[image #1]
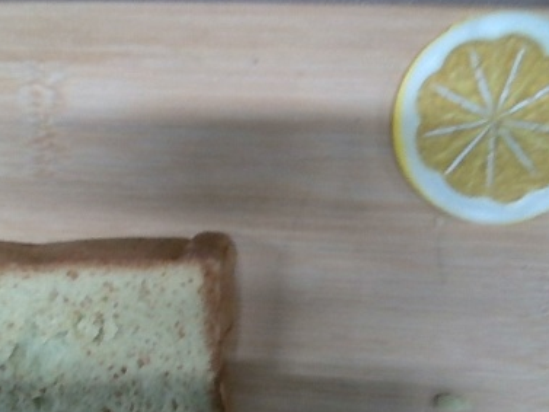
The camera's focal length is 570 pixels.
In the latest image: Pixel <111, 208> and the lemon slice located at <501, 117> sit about 4.7 inches from each other.
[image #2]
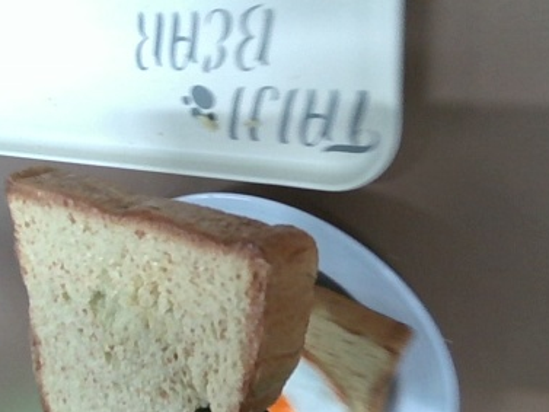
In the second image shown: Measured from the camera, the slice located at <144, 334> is 6.2 inches away.
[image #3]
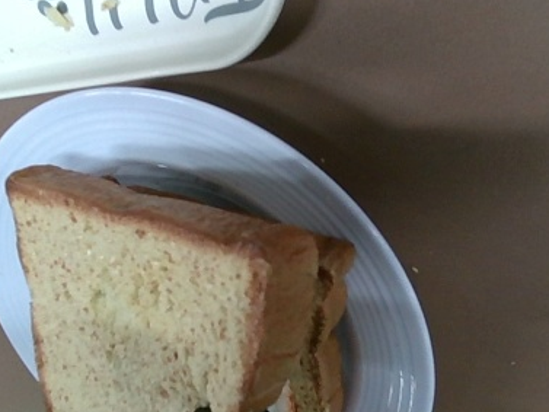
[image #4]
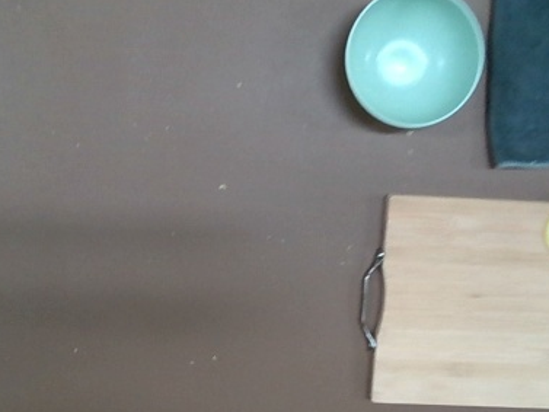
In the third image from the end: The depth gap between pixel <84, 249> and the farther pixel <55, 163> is 8.2 inches.
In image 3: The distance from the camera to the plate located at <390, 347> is 8.1 inches.
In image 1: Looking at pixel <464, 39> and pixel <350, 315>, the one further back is pixel <350, 315>.
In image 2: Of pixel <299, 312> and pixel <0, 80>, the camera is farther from pixel <0, 80>.
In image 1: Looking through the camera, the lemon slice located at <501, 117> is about 6.2 inches away.
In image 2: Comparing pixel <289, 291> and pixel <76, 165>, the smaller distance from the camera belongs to pixel <289, 291>.
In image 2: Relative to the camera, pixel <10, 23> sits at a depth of 13.3 inches.
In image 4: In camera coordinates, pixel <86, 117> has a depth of 23.4 inches.
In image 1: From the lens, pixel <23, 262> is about 6.6 inches away.
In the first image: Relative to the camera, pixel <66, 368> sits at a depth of 6.8 inches.
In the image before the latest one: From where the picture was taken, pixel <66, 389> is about 7.7 inches away.
